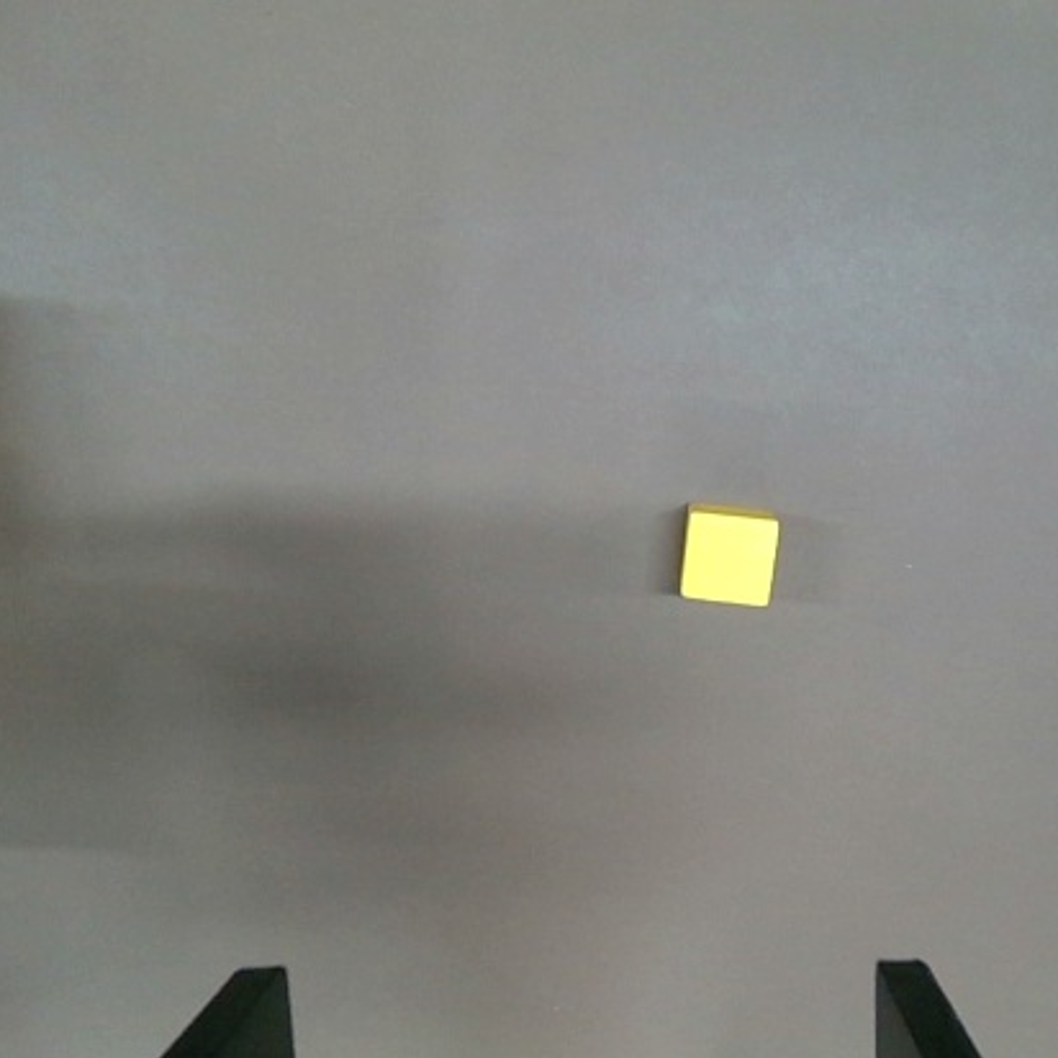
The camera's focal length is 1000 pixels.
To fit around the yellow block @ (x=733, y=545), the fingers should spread 4.8 cm.
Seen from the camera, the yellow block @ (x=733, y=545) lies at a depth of 55.0 cm.
